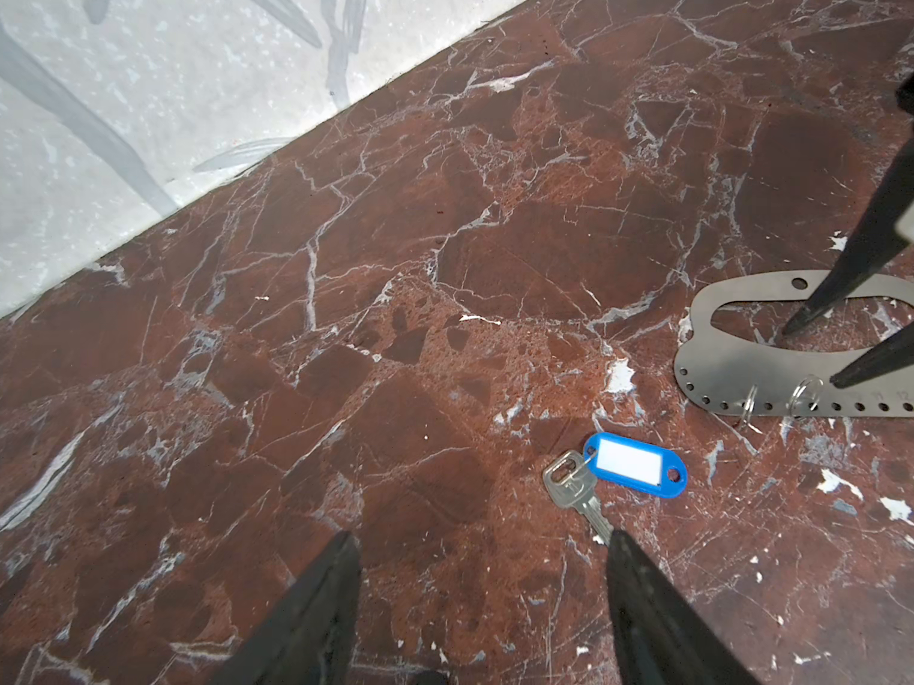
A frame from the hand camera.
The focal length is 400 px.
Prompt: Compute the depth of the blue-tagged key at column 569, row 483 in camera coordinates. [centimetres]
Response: 20.2

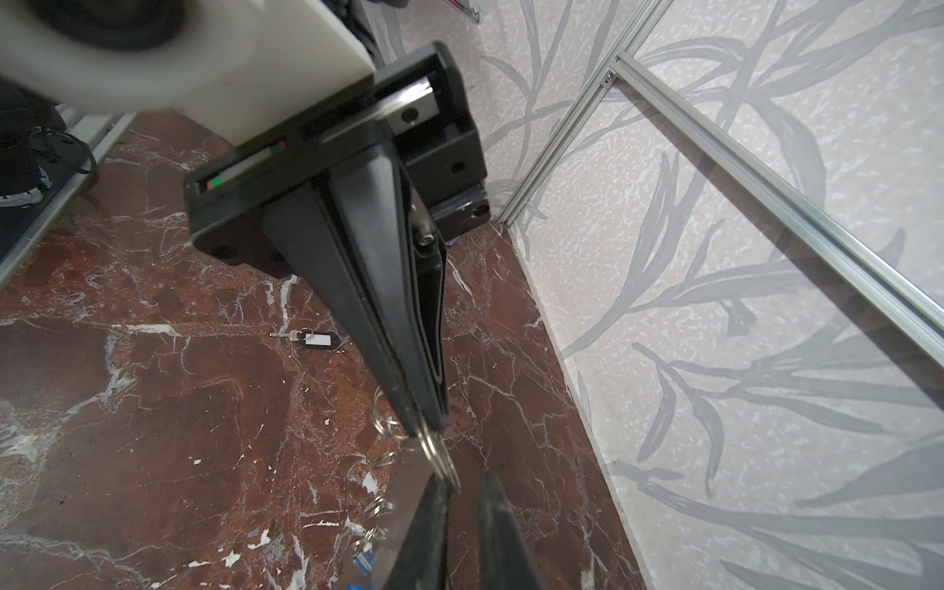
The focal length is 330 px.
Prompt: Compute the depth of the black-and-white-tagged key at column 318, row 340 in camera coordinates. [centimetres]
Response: 42.0

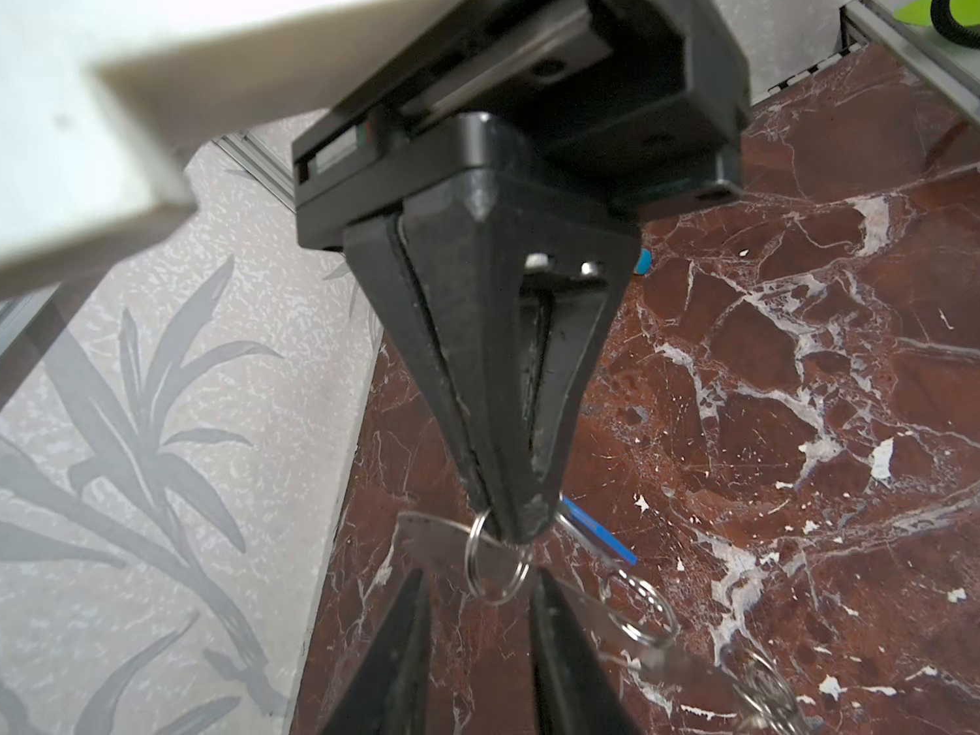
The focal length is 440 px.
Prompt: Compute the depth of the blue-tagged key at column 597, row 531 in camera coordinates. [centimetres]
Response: 36.3

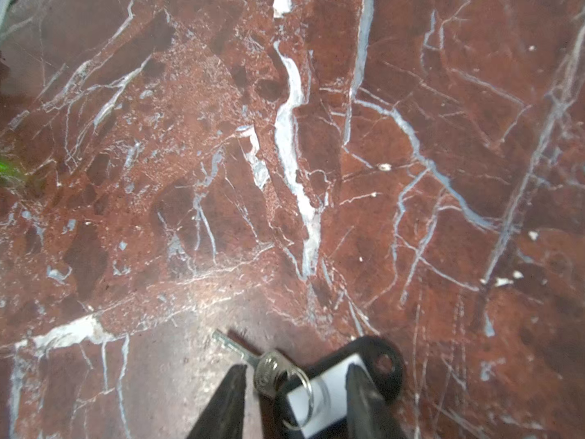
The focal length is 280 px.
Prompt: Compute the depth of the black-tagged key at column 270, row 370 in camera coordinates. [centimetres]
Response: 10.6

